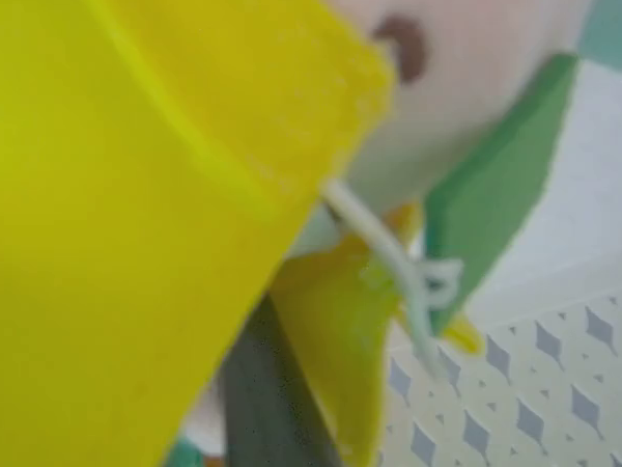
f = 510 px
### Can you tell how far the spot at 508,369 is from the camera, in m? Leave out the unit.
0.149

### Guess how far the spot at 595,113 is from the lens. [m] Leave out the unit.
0.133

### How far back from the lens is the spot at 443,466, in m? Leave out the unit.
0.141

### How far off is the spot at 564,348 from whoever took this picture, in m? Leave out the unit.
0.148

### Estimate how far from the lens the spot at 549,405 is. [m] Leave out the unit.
0.142

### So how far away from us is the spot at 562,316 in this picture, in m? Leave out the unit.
0.152

